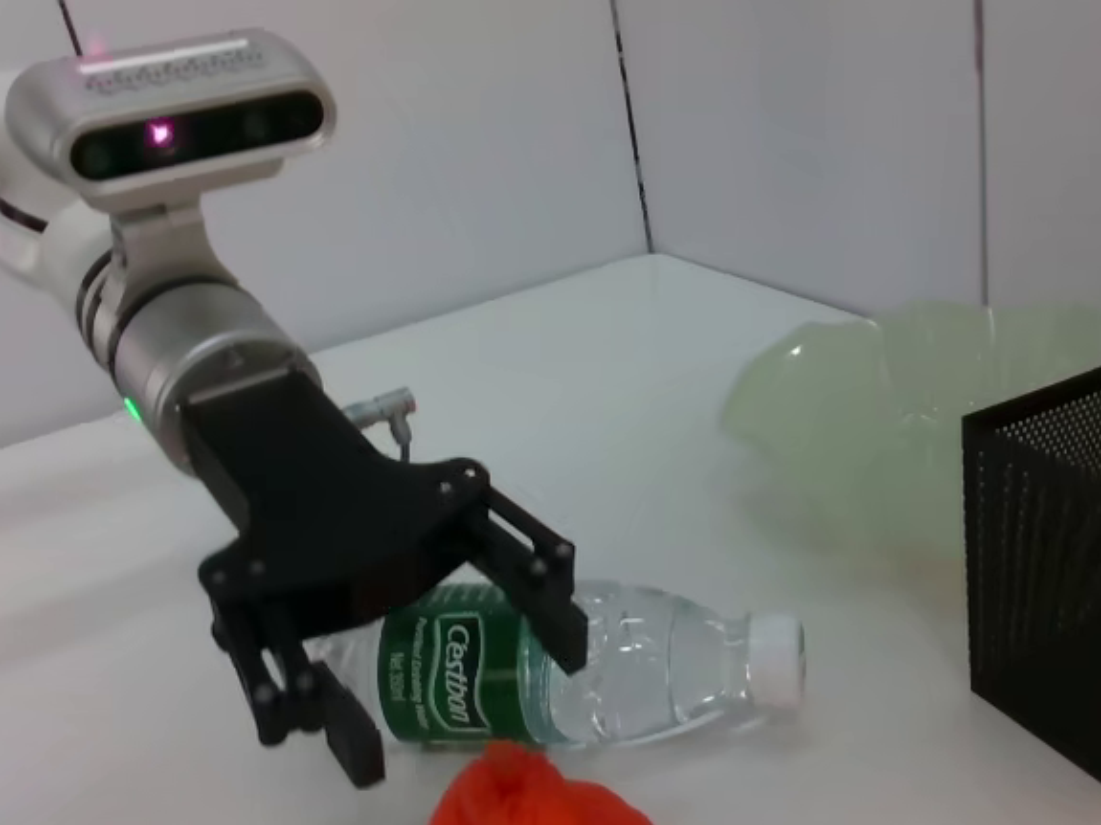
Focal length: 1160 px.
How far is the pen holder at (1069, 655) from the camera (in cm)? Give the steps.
Real size ≈ 13.1 cm
Opposite edges: (1089, 374), (1089, 772)
Size in pixels = 772 − 374 = 398 px
Distance from the camera = focal length × real size / size in pixels = 1160 × 13.1 / 398 = 38.2 cm
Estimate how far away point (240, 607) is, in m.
0.311
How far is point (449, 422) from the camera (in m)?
0.755
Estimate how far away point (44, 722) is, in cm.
51.2
